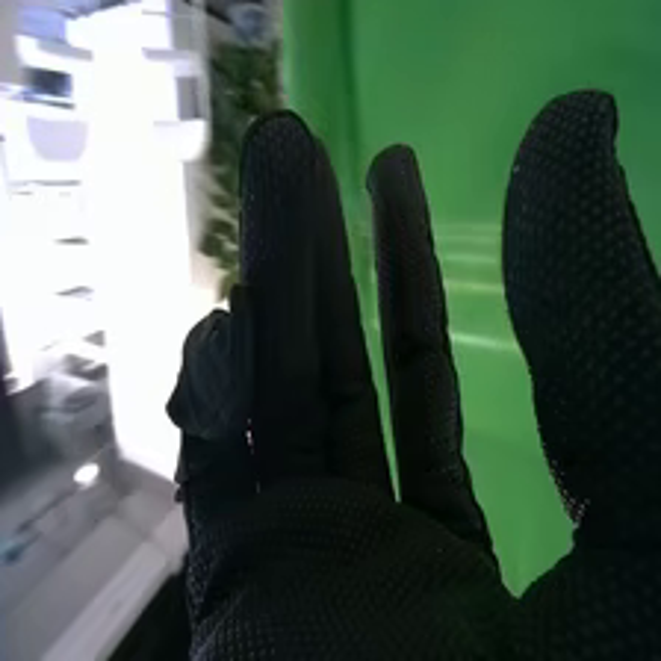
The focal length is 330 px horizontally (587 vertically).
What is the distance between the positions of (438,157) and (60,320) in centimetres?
417.8

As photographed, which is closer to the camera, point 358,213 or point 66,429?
point 358,213

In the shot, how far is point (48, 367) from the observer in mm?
3612

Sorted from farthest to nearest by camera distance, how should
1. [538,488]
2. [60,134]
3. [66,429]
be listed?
[66,429]
[60,134]
[538,488]

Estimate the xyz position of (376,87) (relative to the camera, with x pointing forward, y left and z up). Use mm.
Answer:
(1107, -141, 451)

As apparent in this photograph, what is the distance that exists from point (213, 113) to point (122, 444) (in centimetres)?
191.0

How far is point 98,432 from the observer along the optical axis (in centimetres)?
357.0

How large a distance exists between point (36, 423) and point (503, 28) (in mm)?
4568

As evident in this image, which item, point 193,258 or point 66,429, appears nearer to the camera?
point 193,258

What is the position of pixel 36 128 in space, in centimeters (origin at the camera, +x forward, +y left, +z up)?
(215.8, 193.7, 73.3)

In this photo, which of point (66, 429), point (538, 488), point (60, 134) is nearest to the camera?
point (538, 488)

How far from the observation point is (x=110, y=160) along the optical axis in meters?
2.591

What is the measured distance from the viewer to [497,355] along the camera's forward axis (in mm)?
1028

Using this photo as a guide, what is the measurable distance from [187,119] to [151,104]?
290 millimetres

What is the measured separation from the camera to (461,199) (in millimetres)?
1020

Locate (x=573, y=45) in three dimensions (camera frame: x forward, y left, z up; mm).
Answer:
(870, -633, 419)

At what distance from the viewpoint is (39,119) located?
2159 mm

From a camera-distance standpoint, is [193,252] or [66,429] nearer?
[193,252]

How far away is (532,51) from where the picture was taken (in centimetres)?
90.7

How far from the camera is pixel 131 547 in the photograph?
2.661 meters

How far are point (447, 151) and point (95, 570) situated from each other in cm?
298.4

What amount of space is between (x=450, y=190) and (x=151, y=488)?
3087 millimetres

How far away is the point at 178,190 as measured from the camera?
8.084ft
